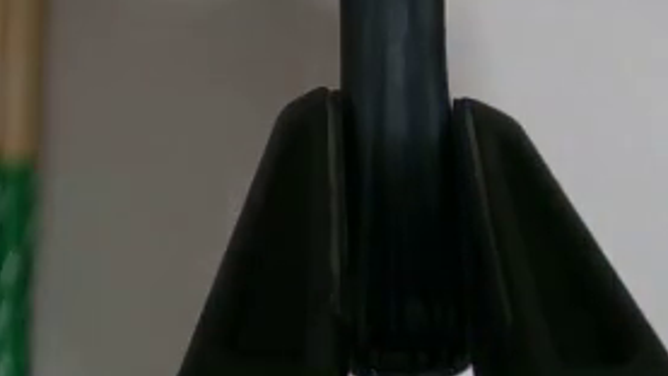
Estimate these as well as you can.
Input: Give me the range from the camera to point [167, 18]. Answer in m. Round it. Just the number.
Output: 0.20
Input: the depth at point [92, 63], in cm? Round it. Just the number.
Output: 20
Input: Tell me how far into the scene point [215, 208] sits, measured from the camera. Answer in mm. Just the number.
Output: 199
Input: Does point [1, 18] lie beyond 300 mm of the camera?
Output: No.
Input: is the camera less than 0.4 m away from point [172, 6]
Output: Yes.
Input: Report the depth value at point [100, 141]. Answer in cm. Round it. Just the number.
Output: 20
